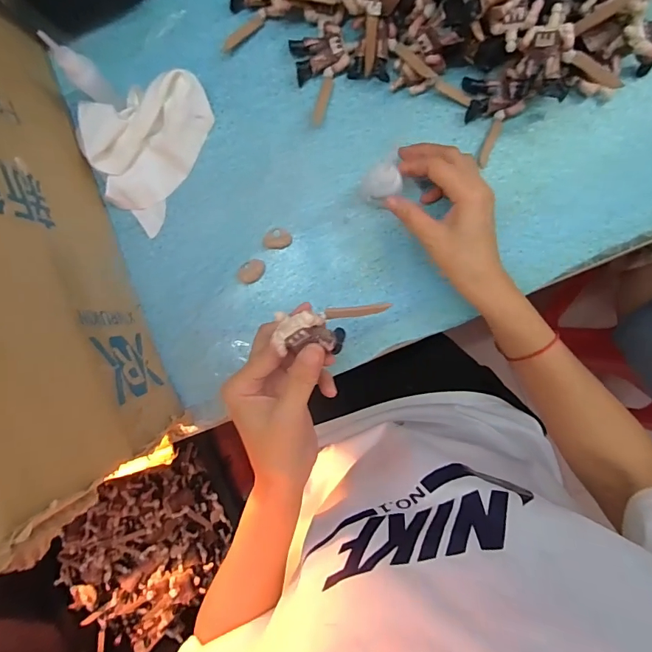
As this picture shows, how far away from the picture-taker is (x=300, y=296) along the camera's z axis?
15.16 inches

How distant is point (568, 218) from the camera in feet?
1.25

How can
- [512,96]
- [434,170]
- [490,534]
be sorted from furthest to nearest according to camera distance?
[512,96], [434,170], [490,534]

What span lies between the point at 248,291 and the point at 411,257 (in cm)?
15.2

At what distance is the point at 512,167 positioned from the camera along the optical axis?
1.237 feet

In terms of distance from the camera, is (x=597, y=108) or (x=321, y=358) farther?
(x=597, y=108)

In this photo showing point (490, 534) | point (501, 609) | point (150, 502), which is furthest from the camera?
point (150, 502)

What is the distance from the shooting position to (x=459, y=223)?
0.32 meters

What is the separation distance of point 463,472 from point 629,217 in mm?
275

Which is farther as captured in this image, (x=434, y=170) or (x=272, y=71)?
(x=272, y=71)

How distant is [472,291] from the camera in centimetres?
33.1

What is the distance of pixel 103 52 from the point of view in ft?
1.21

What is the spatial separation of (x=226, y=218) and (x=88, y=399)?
0.665 ft

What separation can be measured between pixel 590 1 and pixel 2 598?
0.97 meters

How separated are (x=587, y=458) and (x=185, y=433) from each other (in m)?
0.35

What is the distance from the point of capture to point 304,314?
10.17 inches

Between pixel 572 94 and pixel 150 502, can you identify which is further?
pixel 150 502

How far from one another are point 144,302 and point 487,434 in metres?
0.41

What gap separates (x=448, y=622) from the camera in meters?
0.21

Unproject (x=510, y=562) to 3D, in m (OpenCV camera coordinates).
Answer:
(0.106, 0.136, 0.241)

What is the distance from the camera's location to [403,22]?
34.5 cm

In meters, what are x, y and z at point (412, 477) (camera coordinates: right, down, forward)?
(0.074, 0.130, 0.360)

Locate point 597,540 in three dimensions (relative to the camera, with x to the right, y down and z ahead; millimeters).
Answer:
(166, 132, 258)
